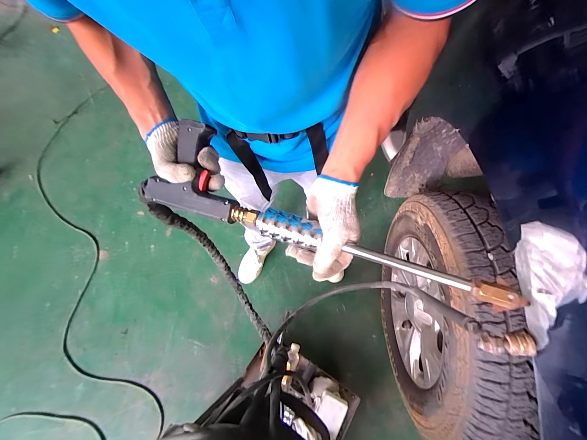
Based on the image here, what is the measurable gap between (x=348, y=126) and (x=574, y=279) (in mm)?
298

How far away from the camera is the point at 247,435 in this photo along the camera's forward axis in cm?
44.8

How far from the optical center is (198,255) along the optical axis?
1322mm

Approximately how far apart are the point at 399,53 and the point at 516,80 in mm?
445

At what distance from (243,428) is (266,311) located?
28.37 inches

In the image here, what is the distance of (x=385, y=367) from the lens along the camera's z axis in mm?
1046

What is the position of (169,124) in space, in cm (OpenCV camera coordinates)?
(-21.1, -16.2, 44.0)

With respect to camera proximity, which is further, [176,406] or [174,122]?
[176,406]

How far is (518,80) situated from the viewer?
556 mm

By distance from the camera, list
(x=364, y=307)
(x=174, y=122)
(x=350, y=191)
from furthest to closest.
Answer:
(x=364, y=307) → (x=174, y=122) → (x=350, y=191)

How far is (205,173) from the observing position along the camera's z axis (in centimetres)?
43.2

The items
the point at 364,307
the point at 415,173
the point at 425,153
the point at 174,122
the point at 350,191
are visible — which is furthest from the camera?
the point at 364,307

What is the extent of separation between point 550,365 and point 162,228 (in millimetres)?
1520

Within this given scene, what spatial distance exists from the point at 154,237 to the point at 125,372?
2.075ft

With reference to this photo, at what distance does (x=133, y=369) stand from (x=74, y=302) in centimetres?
44.4

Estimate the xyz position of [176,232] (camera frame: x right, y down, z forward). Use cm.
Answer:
(-62.1, 6.8, 138.0)

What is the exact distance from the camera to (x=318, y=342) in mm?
1108

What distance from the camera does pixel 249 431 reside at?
456 mm

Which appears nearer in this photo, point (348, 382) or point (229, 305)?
point (348, 382)

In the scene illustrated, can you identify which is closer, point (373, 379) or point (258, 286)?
point (373, 379)

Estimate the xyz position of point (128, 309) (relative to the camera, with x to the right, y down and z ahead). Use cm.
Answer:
(-75.8, 41.1, 119.0)

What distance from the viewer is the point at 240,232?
1.398m

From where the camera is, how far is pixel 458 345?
20.10 inches
